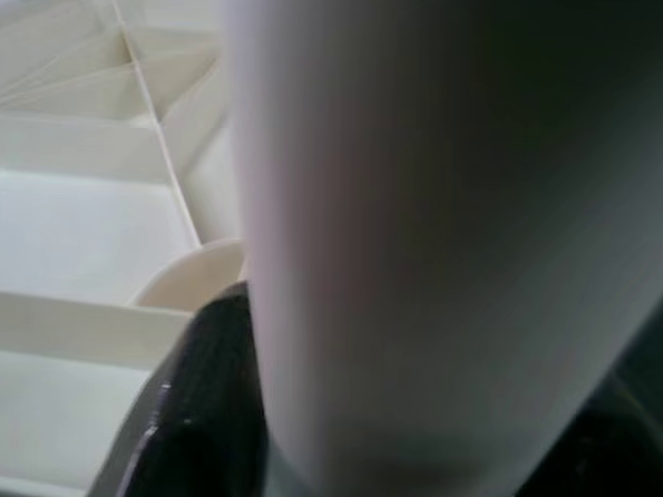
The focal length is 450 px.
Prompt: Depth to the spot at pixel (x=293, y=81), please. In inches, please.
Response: 1.8 in

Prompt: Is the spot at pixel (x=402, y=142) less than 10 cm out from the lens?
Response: Yes

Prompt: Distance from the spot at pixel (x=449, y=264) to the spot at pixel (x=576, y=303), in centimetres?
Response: 1.9 cm

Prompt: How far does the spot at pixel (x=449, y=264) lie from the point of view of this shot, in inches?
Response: 1.9 in

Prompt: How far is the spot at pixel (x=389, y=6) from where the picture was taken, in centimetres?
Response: 3.8 cm

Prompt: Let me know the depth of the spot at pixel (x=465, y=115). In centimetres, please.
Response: 4.1 cm

